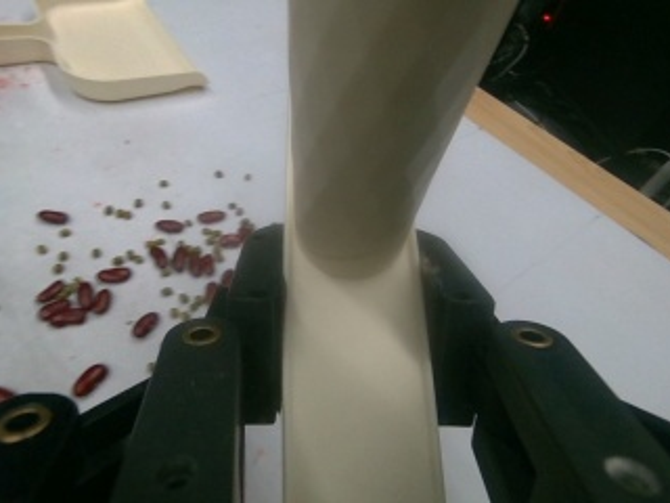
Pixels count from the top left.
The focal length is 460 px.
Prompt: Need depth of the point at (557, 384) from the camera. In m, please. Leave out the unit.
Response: 0.063

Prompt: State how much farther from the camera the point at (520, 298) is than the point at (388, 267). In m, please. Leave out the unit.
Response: 0.191

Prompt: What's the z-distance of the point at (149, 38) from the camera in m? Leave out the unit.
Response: 0.397

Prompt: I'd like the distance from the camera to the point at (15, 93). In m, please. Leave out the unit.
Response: 0.314

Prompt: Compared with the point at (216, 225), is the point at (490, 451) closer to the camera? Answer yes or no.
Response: Yes.

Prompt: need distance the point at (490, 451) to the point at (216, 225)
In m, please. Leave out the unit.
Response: 0.226

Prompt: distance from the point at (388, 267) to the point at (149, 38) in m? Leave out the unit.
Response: 0.401

